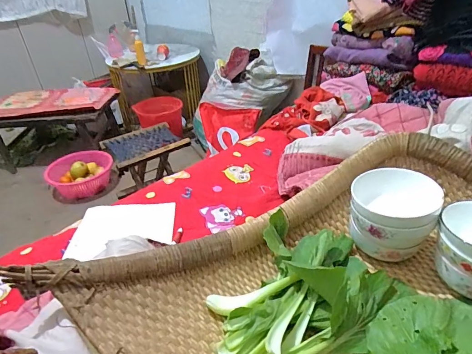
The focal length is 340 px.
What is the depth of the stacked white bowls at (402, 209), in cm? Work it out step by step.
Edges: (349, 205), (443, 205)
Physical size ~ 15.1 cm
Size in pixels = 443 - 349 = 94 px
Depth = focal length * physical size / size in pixels = 340 * 15.1 / 94 = 54.6 cm
